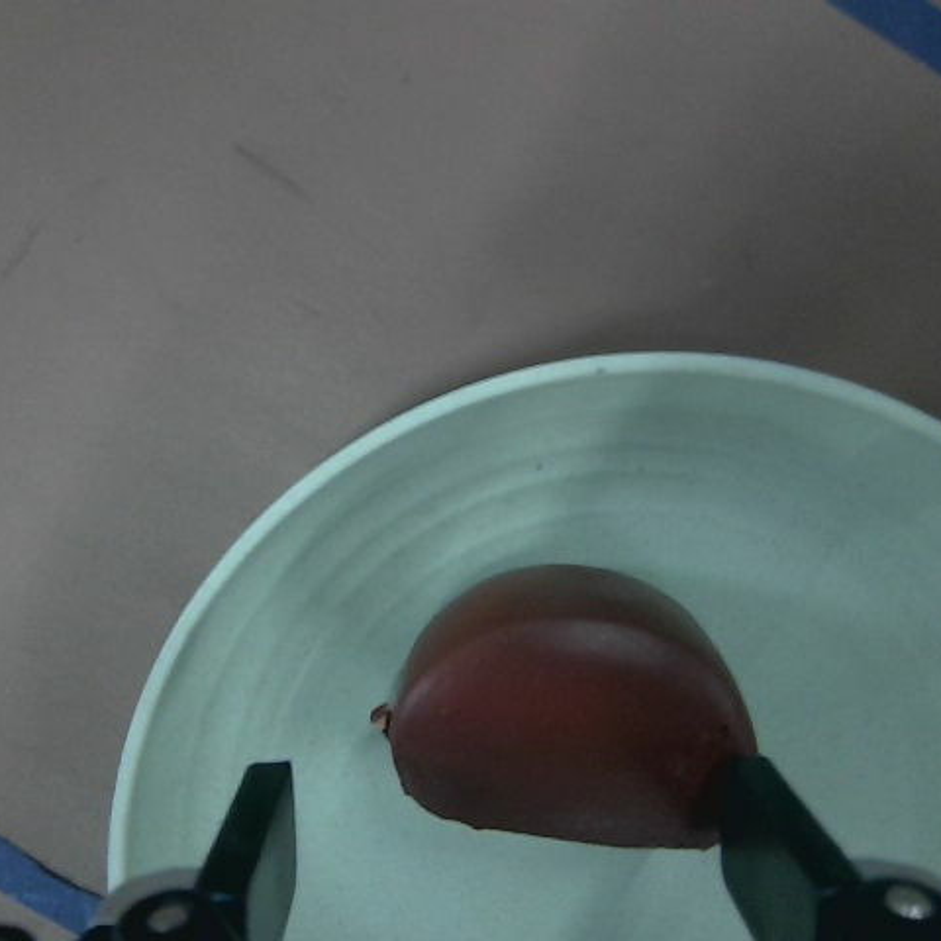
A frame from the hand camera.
Reaching the pale green plate at (x=863, y=559) means the fingers travel 0.071 m right, 0.039 m up and 0.020 m forward.
